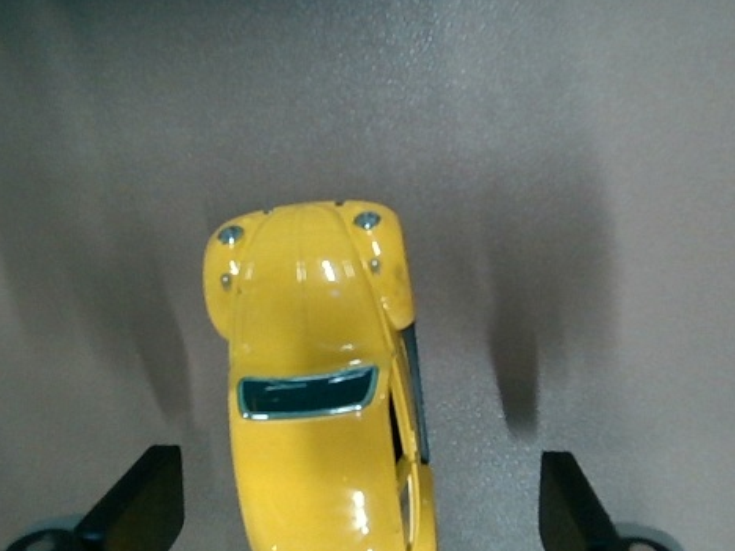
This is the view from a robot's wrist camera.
What is the distance between the camera and the spot at pixel x=109, y=543 in mm? A rough figure will do. Number only.
Answer:
119
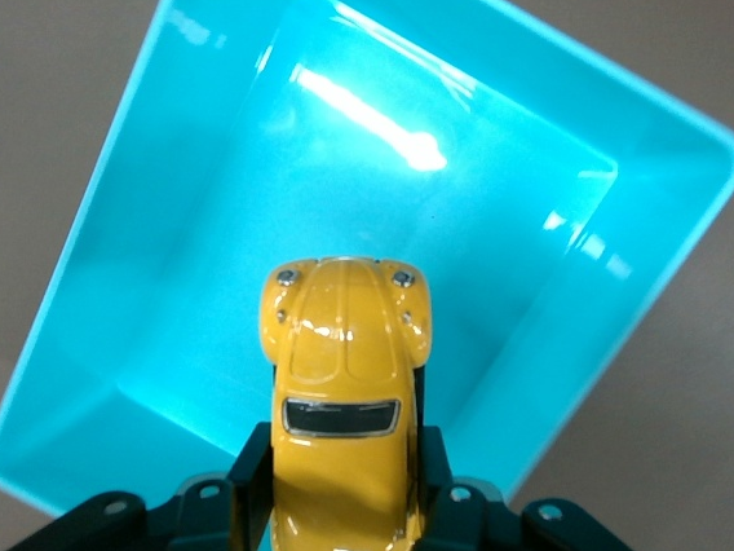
What is the distance between the camera and the car near x=345, y=406 in mm? A rough figure will do. Number only.
Answer:
126
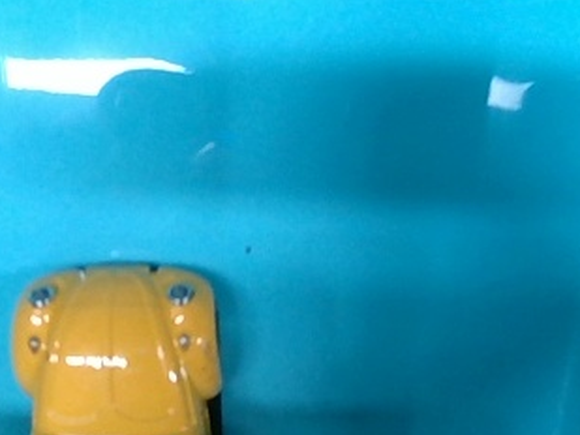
What is the distance between the camera and the spot at pixel x=376, y=38 in mm? A rough figure will do. Number only.
Answer:
176
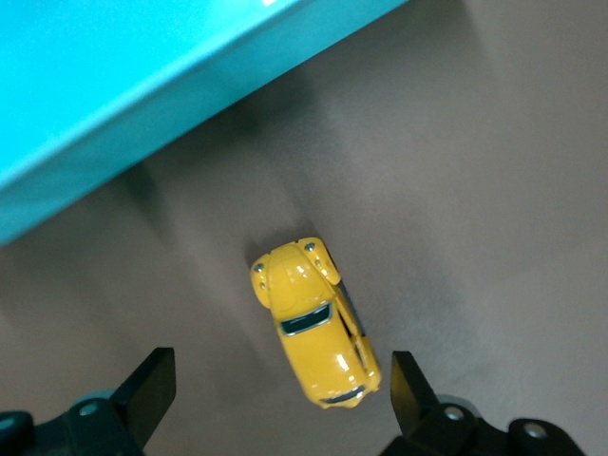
What is the distance between the camera and the yellow car near x=316, y=323 in mm? A rough figure will do. Number only.
Answer:
194
